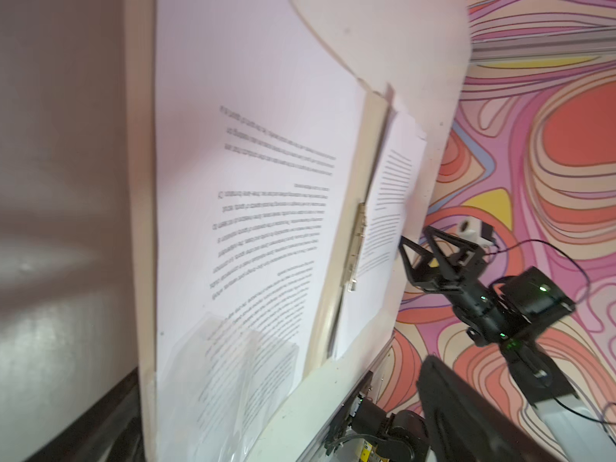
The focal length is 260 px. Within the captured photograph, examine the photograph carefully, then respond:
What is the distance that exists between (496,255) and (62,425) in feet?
2.652

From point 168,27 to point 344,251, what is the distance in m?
0.248

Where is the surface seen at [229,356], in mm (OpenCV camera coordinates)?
(-58, 84, 183)

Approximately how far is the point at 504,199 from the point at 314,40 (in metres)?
0.682

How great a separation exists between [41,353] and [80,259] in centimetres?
3.6

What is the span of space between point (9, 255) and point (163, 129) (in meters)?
0.068

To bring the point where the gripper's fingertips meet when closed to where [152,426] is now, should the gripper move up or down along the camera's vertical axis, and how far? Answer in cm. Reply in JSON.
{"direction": "down", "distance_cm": 5.5}

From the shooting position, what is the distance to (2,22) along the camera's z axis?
0.065 metres

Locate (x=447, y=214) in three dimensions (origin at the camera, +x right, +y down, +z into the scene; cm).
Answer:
(37.2, -4.2, 73.5)

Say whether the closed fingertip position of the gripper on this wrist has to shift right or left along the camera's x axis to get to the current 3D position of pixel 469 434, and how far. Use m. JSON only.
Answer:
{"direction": "right", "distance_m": 0.049}

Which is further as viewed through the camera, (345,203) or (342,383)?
(342,383)

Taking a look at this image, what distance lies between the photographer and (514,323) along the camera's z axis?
432 mm

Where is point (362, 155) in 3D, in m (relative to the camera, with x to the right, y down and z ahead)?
(0.056, -0.075, 0.279)

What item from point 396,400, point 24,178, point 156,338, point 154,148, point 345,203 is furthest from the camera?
point 396,400

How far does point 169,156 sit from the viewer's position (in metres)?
0.112

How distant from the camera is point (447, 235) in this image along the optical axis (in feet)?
1.415

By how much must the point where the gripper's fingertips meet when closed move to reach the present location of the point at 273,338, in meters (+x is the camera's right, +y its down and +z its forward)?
(-0.022, 0.038, 0.131)

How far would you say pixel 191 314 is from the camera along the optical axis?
0.145m

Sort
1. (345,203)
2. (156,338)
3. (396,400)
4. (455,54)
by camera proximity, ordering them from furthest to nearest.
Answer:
(396,400) > (455,54) > (345,203) > (156,338)

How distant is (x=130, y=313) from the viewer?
117 millimetres

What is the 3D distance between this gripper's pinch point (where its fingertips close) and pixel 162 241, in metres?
0.081

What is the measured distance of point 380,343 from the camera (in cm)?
65.0

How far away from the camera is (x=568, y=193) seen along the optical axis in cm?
60.9

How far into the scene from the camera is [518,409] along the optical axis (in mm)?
668

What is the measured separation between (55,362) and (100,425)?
0.057 m

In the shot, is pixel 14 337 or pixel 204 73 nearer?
pixel 14 337

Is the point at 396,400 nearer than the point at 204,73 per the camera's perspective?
No
